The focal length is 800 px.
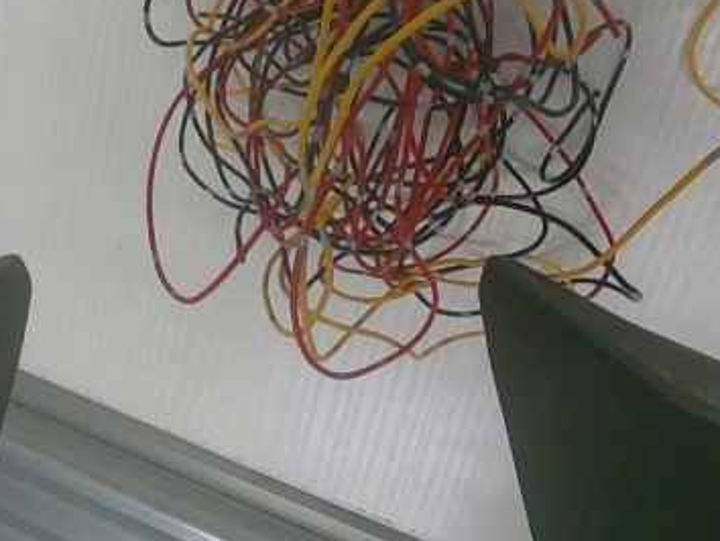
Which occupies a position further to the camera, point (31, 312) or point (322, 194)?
point (31, 312)

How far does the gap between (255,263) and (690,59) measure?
0.454ft

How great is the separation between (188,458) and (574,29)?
0.206 meters

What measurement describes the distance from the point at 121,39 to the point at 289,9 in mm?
67

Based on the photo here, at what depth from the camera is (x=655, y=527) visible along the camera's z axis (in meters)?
0.093

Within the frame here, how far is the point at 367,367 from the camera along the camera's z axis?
0.877ft

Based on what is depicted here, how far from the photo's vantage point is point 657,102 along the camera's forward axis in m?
0.213

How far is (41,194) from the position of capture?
268 mm

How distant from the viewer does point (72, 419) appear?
12.29 inches

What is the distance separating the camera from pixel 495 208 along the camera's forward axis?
0.234 metres

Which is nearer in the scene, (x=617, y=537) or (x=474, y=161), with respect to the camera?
(x=617, y=537)

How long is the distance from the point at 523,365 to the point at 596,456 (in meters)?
0.028

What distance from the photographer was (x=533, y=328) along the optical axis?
12.8cm

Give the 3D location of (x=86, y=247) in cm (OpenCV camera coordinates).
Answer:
(-9.7, -0.8, 27.3)

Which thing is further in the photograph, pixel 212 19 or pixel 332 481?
pixel 332 481

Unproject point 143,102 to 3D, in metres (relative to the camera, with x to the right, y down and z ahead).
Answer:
(-0.069, -0.054, 0.244)

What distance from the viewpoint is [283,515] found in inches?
12.09
